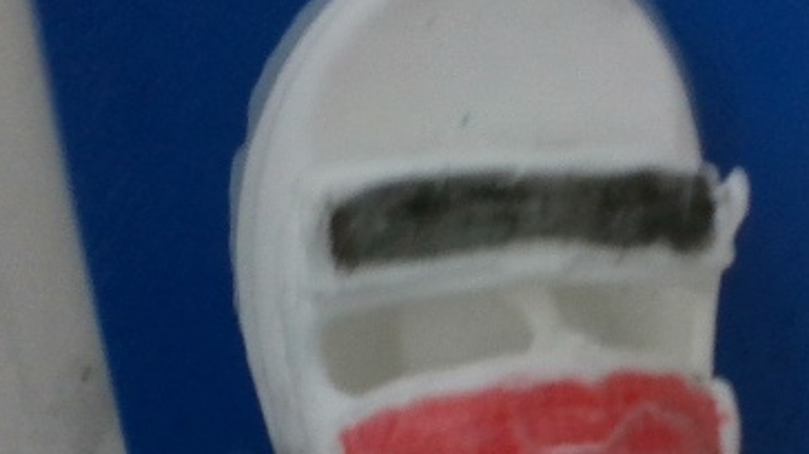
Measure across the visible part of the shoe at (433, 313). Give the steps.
Physical size ≈ 6.5 cm
Edges: (240, 325), (718, 297)
Size in pixels = sqrt((718 - 240)^2 + (325 - 297)^2) = 479 px
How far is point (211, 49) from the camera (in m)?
0.13
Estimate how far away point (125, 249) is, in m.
0.13
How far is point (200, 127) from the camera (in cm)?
13.0
